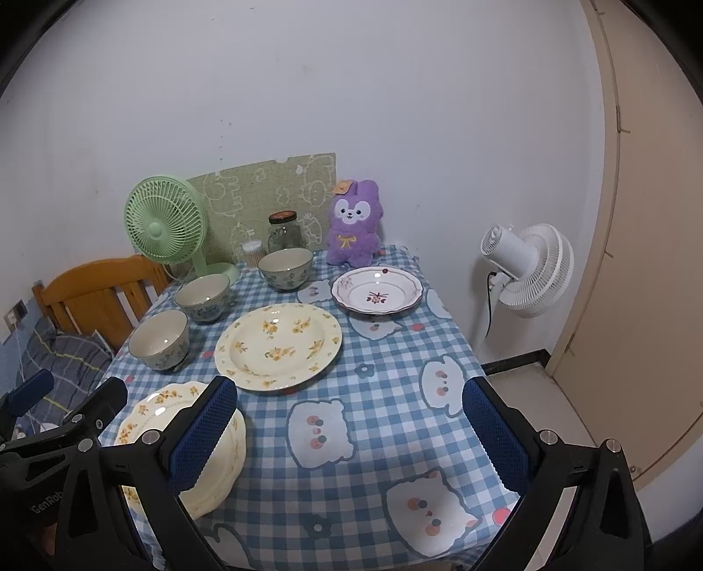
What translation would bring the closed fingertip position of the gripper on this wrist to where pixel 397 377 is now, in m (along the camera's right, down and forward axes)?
(0.067, 0.072, 0.242)

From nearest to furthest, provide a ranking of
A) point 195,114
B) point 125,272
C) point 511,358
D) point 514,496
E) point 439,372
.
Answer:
point 514,496, point 439,372, point 195,114, point 125,272, point 511,358

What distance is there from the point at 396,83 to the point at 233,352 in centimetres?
72.3

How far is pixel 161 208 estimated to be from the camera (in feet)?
1.403

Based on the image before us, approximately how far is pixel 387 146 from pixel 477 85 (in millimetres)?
349

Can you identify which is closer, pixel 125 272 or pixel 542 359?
pixel 125 272

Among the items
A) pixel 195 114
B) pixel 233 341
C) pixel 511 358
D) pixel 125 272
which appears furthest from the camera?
pixel 511 358

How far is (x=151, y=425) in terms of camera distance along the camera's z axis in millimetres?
283

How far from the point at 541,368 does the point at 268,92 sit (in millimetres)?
1679

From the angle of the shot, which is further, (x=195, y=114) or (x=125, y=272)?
(x=125, y=272)

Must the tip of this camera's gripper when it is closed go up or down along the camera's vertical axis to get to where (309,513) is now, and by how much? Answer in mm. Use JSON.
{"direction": "down", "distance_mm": 184}

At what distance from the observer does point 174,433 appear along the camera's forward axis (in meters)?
0.065

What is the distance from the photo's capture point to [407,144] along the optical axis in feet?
2.043

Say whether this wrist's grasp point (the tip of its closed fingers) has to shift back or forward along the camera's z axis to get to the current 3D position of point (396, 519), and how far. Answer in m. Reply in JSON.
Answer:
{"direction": "forward", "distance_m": 0.076}

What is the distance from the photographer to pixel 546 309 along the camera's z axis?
58.9 centimetres

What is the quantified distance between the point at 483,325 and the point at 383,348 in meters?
0.512

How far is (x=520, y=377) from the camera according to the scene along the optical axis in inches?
45.68

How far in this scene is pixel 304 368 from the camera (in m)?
0.355

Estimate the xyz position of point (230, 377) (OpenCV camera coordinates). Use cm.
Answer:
(-16.6, 10.5, 34.3)

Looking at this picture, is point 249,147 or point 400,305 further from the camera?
point 249,147

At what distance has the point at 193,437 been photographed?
0.226 ft

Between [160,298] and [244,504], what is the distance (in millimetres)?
617

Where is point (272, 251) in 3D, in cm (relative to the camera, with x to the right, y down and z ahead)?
(-19.1, -12.4, 64.7)

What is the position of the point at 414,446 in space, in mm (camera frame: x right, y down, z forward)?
(76, 170, 279)

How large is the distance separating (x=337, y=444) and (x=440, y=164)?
71.7 cm

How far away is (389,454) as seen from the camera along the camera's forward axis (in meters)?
0.273

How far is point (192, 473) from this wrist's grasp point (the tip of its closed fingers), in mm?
86
